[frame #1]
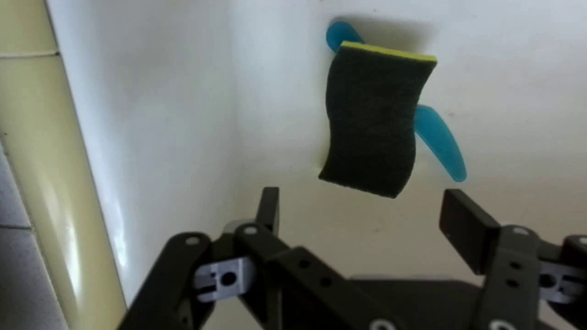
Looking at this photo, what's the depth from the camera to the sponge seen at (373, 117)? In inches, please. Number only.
9.4
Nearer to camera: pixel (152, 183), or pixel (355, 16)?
pixel (152, 183)
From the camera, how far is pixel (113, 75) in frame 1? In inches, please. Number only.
6.3
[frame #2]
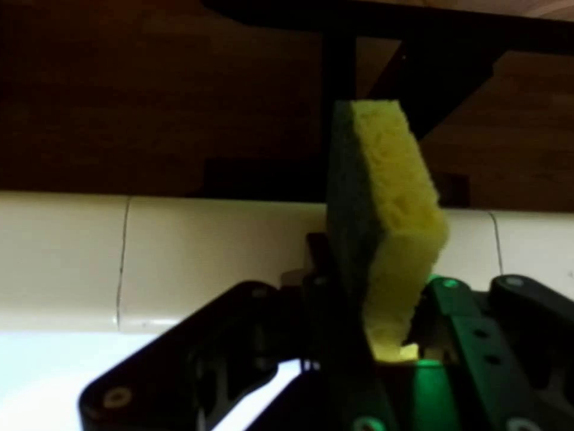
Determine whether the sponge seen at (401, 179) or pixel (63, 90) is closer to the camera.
sponge seen at (401, 179)
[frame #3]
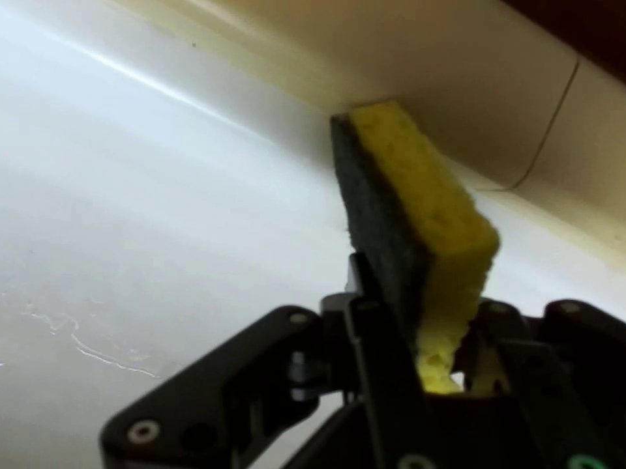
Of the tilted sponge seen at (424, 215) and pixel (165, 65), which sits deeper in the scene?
pixel (165, 65)
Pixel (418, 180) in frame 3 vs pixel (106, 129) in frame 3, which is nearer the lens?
pixel (418, 180) in frame 3
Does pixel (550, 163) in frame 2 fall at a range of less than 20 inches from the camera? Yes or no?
No.
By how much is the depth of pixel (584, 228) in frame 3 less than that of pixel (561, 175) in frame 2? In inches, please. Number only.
42.8
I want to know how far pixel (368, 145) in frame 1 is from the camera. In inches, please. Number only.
9.8
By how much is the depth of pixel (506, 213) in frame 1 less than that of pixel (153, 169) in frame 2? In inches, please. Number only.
30.5
